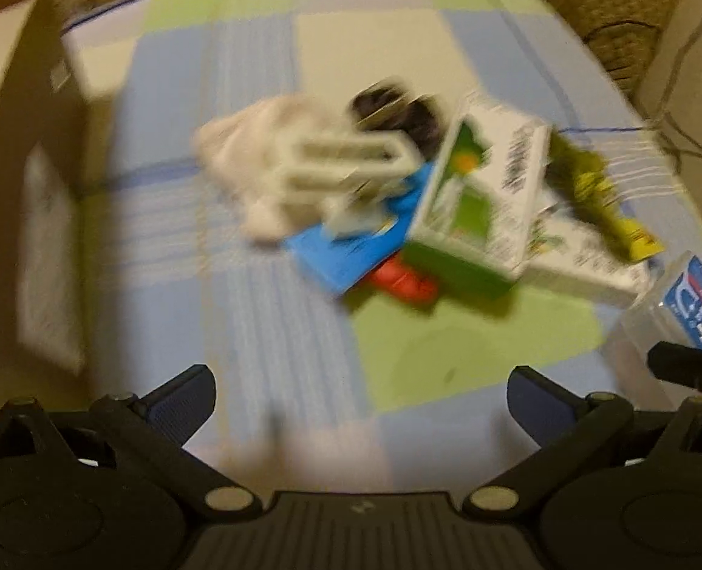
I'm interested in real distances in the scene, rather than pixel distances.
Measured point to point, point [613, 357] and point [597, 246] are 68 millimeters apart.
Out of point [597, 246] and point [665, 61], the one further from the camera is point [665, 61].
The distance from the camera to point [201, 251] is 253 millimeters.
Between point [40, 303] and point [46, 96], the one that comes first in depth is point [40, 303].
